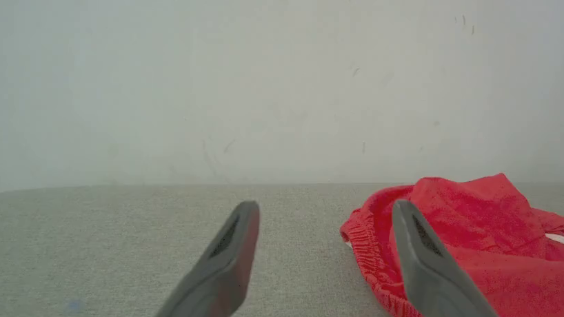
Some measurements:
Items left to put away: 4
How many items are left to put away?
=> 4 items
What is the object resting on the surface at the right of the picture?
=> A red garment
Check the photo: how much farther is the surface at (30, 67) than the surface at (205, 298)?
=> 465 millimeters
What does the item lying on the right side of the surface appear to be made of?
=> Soft woven or knitted fabric
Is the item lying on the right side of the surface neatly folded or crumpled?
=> It is crumpled.
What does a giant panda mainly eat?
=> A giant panda mainly eats bamboo.
